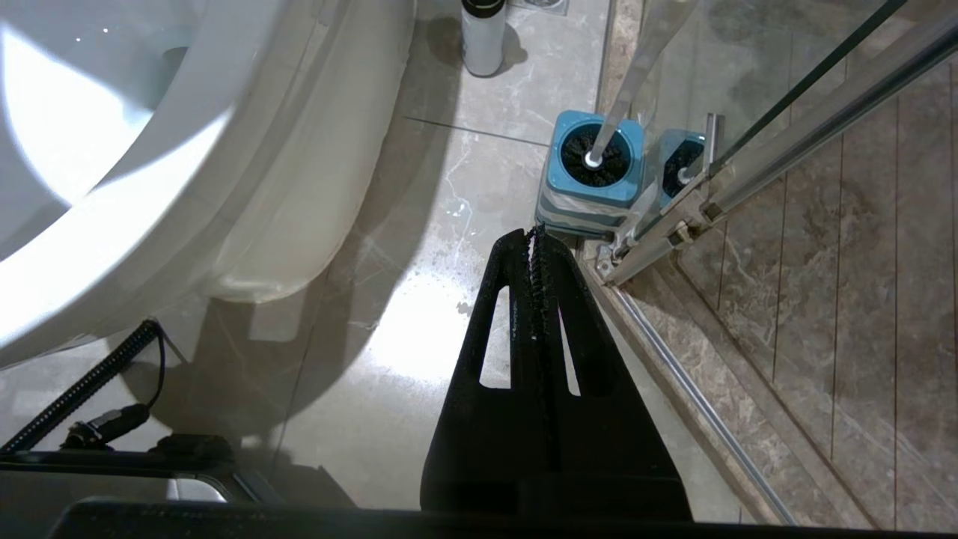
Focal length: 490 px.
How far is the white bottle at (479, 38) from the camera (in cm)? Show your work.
Real span ≈ 5.5 cm
Edges: (462, 38), (503, 38)
Apparent span = 503 − 462 = 41 px
Distance = focal length × real span ÷ apparent span = 490 × 5.5 ÷ 41 = 65.7 cm
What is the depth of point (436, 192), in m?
0.69
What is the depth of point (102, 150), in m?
0.46
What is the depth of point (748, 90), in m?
0.32
